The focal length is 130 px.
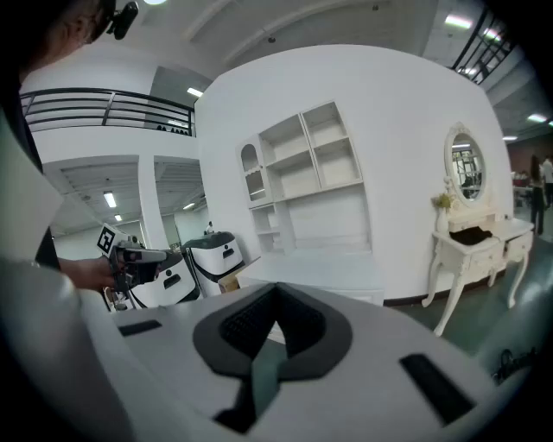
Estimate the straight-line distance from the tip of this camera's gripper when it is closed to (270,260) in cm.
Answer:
109.8

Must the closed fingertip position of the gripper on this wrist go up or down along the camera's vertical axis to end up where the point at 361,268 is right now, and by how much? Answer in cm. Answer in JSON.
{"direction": "down", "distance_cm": 23.7}

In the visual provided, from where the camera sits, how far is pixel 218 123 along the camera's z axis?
1.571 m

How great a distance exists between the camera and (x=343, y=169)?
96.3cm

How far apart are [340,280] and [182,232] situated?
7874 millimetres

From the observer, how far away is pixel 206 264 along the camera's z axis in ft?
4.008

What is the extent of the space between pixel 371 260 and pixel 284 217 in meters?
0.779

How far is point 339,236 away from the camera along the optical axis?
1.080m

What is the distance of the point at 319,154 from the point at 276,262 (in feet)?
3.199

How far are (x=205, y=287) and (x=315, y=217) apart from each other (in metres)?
1.393

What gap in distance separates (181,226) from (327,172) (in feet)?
25.438

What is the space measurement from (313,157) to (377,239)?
812 millimetres

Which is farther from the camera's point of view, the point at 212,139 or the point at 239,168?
the point at 212,139

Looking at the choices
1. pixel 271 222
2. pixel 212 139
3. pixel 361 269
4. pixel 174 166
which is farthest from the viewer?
pixel 174 166

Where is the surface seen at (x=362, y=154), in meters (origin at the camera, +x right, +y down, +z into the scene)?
(0.697, -0.528, 0.860)

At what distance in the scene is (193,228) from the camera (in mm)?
6104

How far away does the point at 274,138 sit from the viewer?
1157mm

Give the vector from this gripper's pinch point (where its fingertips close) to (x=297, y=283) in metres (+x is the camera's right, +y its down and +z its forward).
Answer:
(0.138, 0.318, 0.601)

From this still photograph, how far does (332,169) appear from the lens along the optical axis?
1.008 metres

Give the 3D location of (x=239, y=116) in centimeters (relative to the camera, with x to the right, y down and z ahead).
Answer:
(-44.4, -130.5, 134.6)

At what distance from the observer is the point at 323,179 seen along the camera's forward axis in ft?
2.941

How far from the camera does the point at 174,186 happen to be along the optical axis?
9.800 feet

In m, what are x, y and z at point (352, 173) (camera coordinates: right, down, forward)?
(0.630, -0.381, 0.930)

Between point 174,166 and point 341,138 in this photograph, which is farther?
point 174,166

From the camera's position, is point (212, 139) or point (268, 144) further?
point (212, 139)

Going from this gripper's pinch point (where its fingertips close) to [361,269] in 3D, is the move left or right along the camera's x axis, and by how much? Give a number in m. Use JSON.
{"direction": "right", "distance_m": 0.512}

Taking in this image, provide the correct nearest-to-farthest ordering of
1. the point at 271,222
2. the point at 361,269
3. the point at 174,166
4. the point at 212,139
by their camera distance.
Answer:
the point at 361,269 → the point at 271,222 → the point at 212,139 → the point at 174,166
